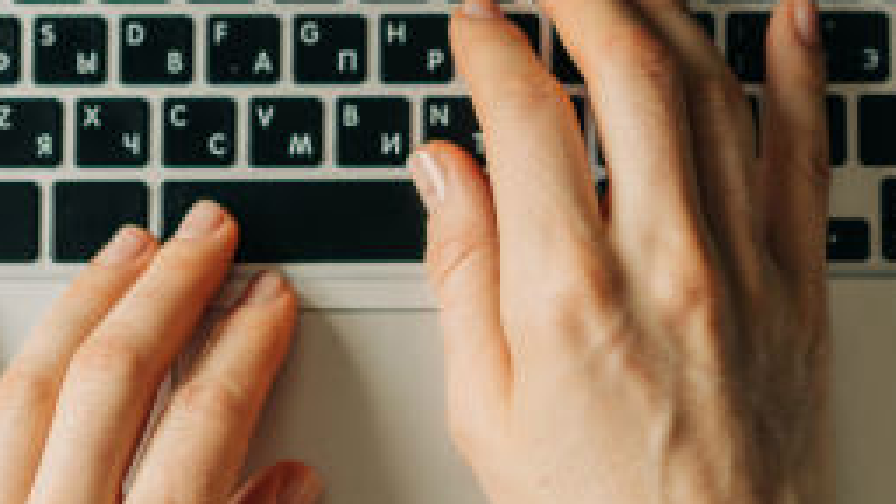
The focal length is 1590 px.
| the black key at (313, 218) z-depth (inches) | 13.7 |
